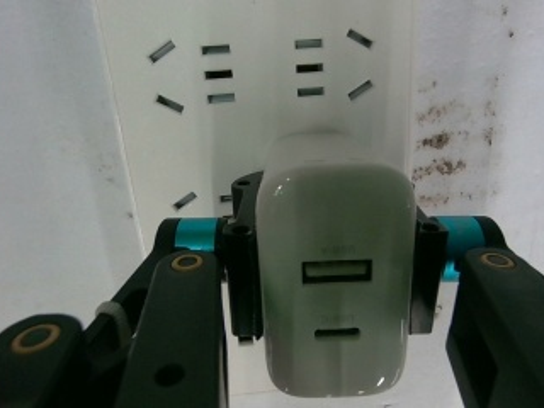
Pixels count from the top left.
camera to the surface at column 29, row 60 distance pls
0.124 m
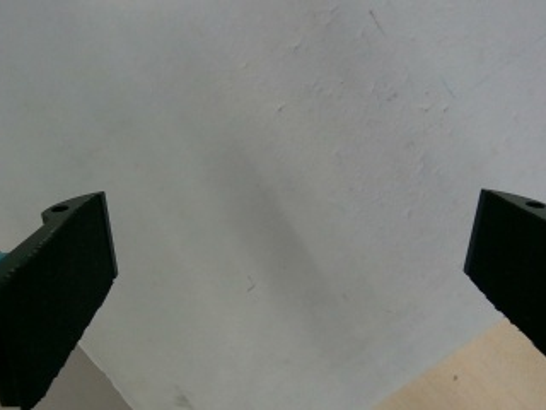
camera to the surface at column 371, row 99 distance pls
0.200 m
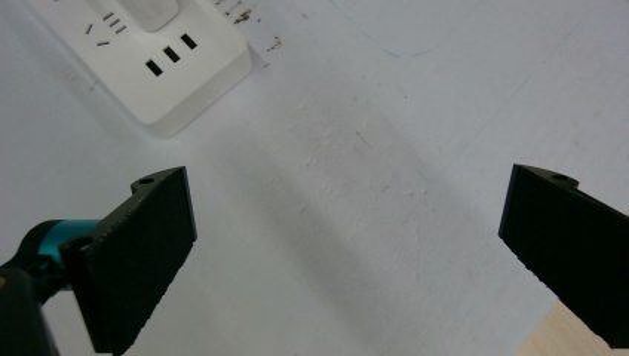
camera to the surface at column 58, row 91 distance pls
0.223 m
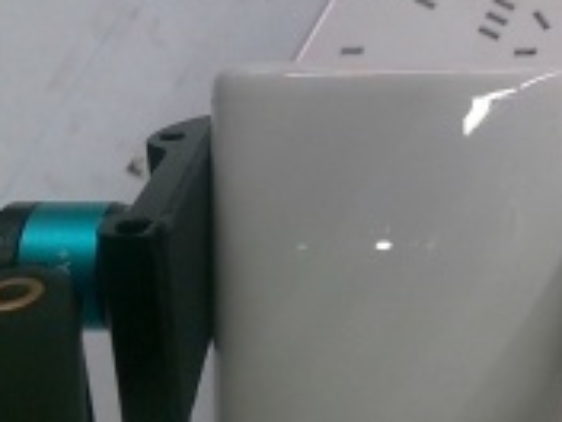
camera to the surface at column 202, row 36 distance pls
0.278 m
